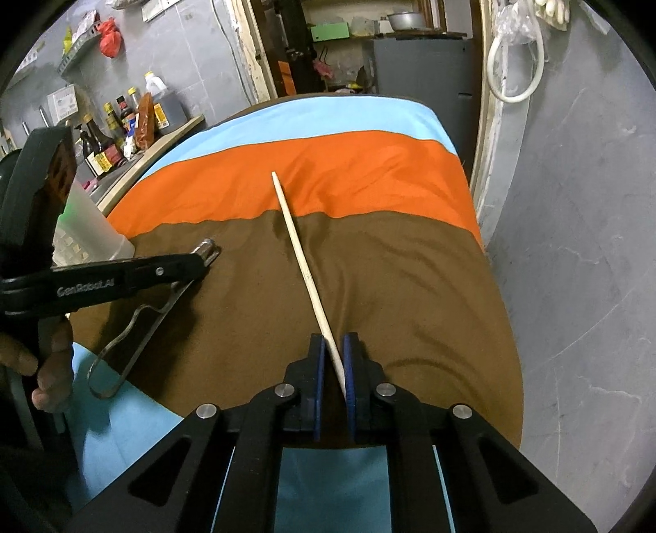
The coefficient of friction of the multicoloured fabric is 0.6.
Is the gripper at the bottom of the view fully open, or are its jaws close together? The jaws are close together, nearly or fully closed, around the lower end of a thin stick.
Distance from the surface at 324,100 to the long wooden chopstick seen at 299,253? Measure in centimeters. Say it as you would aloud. thirty-four centimetres
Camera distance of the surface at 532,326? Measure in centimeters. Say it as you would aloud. sixty centimetres
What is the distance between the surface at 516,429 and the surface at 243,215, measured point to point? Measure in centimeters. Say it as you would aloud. twenty-six centimetres
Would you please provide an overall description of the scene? A black gripper is positioned over a surface covered with light blue, orange and brown fabric, with a pale stick at its jaws. At the left, a hand is near a second black device, next to metal tongs and a translucent white container. Bottles stand on a counter in the background, and grey marbled tiles cover the walls.
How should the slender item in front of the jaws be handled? It should be gripped gently around its shaft, as a thin stick may snap under excessive force.
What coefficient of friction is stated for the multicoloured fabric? The stated value is 0.6.
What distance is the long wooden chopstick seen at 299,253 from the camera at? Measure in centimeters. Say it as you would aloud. sixteen centimetres
